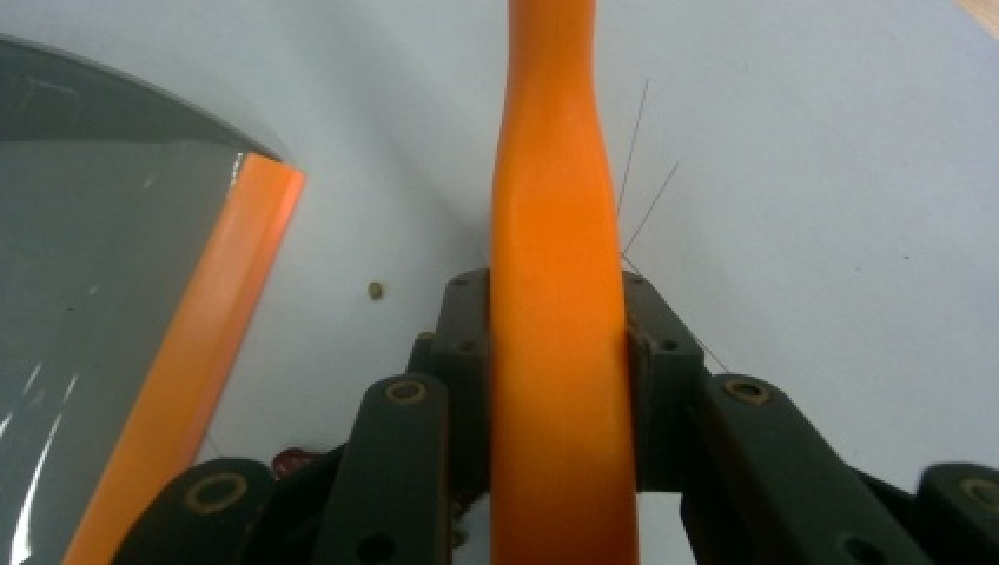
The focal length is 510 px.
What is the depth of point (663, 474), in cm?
7.9
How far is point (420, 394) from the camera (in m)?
0.07
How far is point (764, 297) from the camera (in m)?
0.16
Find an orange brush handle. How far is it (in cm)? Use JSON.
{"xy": [564, 450], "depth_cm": 7.6}
